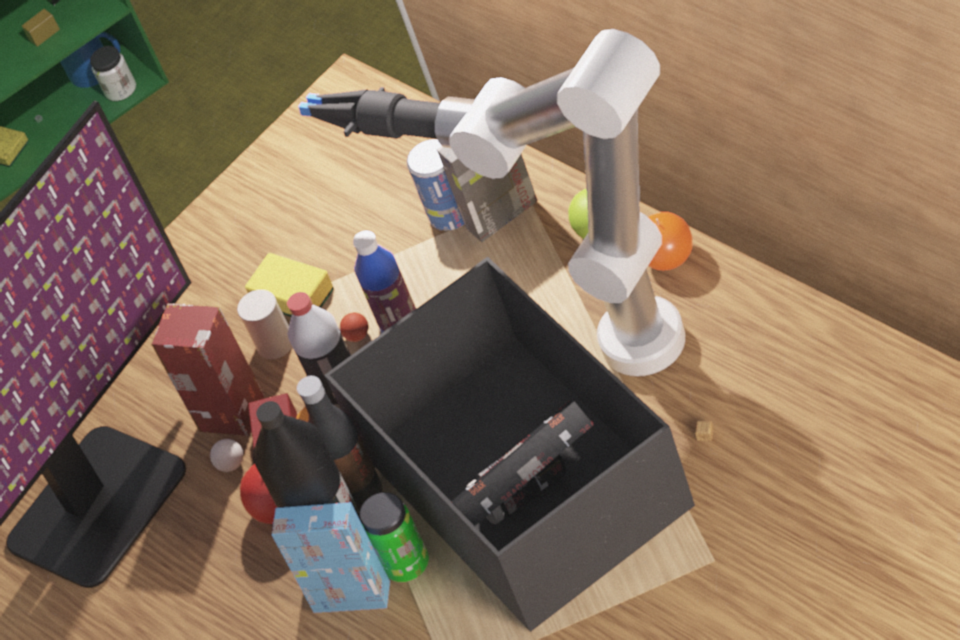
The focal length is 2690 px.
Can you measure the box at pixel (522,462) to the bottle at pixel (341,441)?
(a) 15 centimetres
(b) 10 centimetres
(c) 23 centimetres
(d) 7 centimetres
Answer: c
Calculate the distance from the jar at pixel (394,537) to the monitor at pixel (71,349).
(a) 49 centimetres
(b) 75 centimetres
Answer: a
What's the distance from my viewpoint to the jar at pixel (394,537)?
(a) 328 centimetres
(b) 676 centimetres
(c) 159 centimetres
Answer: a
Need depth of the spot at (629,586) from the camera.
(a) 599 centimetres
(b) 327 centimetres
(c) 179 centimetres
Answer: b
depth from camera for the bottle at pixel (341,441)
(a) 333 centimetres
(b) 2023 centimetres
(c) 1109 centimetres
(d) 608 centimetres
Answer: a
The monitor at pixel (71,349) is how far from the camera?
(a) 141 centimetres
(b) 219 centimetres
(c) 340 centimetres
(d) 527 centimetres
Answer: c
